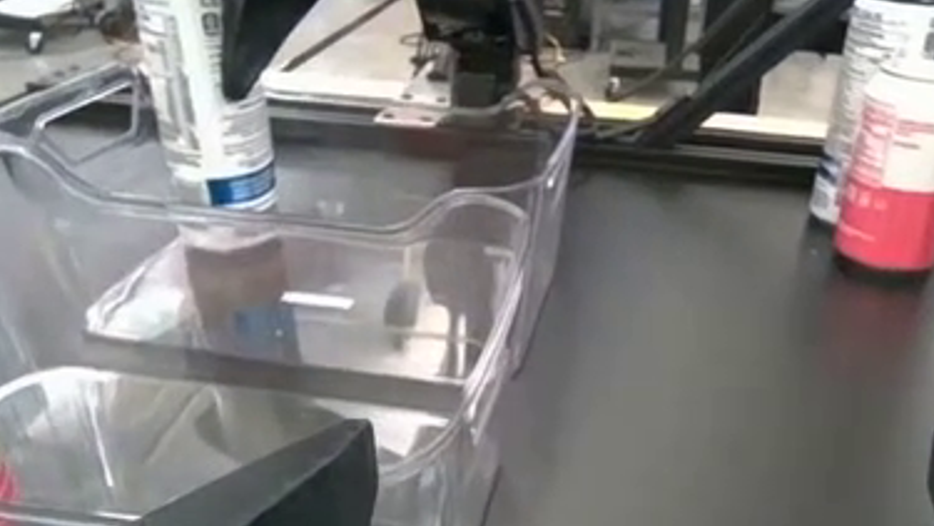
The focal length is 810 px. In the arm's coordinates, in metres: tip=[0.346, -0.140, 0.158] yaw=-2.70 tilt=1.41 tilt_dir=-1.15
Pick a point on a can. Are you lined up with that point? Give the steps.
Can: at (922, 93)
Where the gripper would land if lowered vertically: below the image
Offset right in the image ~ 0.184 m
Offset up in the image ~ 0.385 m
Image right, in the arm's axes = (cos(yaw), sin(yaw)) = (cos(-2.70), sin(-2.70)) = (-0.904, -0.427)
Image up, in the arm's axes = (-sin(yaw), cos(yaw)) = (0.427, -0.904)
Move = offset right * image right + offset up * image up = 0.184 * (-0.904, -0.427) + 0.385 * (0.427, -0.904) = (-0.002, -0.427) m
Target = tip + move = (0.346, -0.140) + (-0.002, -0.427) = (0.344, -0.567) m
Length of the move = sqrt((-0.002)**2 + (-0.427)**2) = 0.427 m
Lined up (within 0.02 m)? 0.427 >= 0.02, so no
